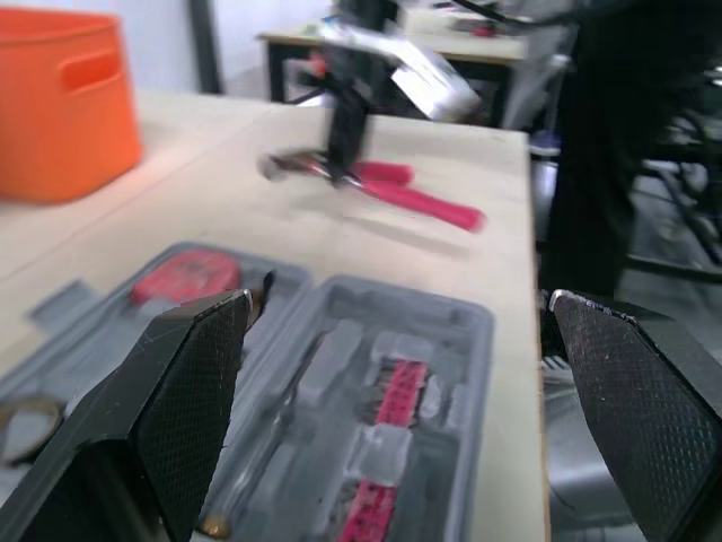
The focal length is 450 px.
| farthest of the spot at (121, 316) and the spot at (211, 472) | spot at (121, 316) |
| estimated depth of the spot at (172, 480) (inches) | 2.5 |
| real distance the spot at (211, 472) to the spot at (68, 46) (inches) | 17.6 |
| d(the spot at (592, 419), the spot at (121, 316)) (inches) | 11.2 |
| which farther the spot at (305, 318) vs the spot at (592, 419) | spot at (305, 318) |
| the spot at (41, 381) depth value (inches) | 9.5 |
